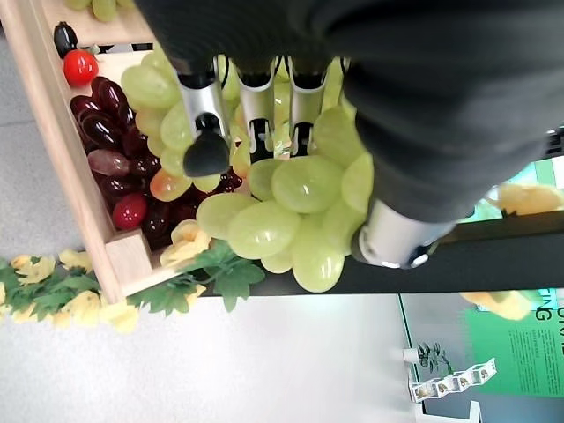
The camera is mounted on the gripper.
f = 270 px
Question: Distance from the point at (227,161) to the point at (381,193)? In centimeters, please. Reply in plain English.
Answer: Around 6.7 centimeters.

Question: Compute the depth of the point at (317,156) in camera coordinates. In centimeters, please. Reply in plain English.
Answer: 11.4 centimeters or so.

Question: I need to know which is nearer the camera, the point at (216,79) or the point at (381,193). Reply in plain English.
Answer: The point at (381,193).

